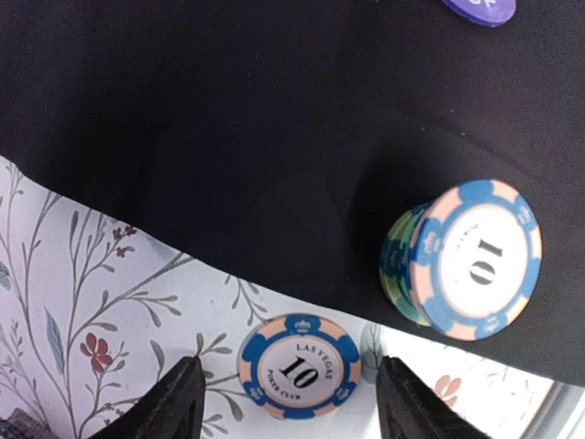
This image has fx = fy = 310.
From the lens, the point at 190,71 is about 9 centimetres away.
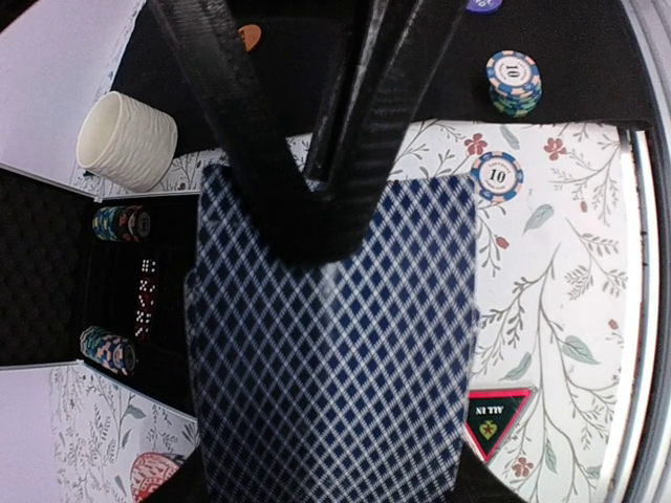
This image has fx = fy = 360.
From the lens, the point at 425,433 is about 6 centimetres away.
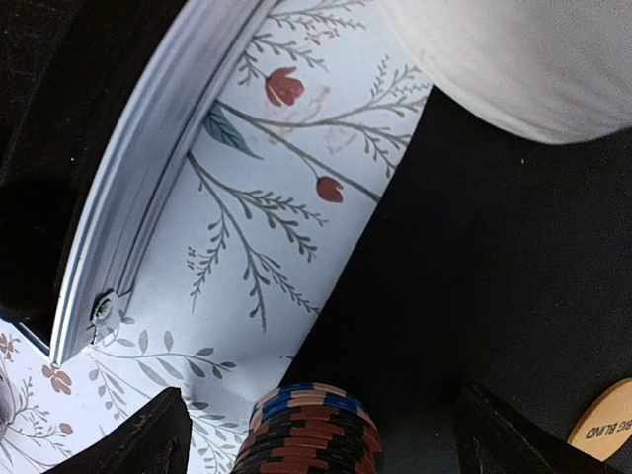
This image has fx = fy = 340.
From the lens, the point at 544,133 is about 7 centimetres away.
